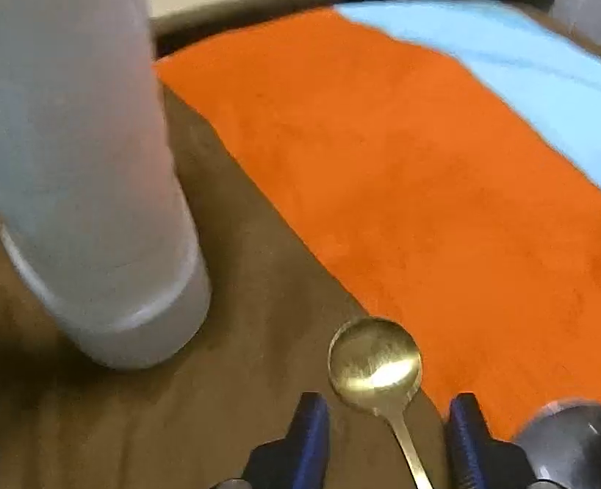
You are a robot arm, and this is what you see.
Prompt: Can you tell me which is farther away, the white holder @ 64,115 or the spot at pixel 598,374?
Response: The spot at pixel 598,374.

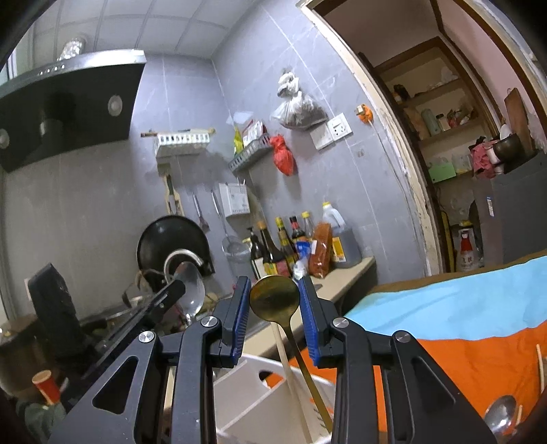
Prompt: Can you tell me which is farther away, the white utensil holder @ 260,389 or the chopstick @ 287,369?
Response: The white utensil holder.

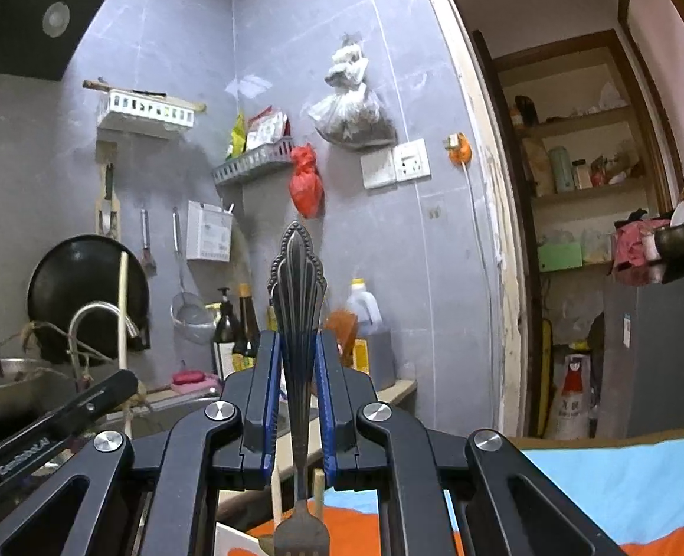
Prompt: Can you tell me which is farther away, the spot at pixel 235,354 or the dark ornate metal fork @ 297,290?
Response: The spot at pixel 235,354.

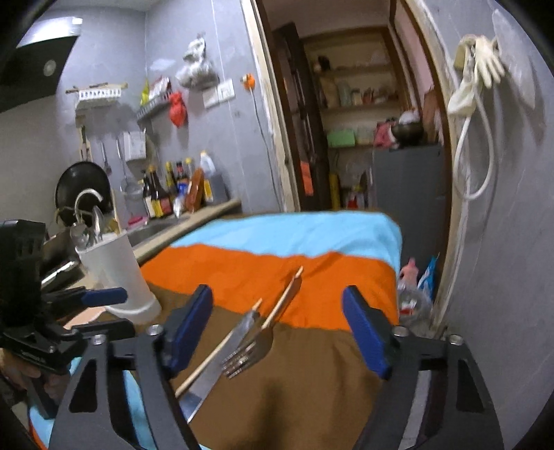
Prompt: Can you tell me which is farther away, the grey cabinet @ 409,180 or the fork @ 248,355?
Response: The grey cabinet.

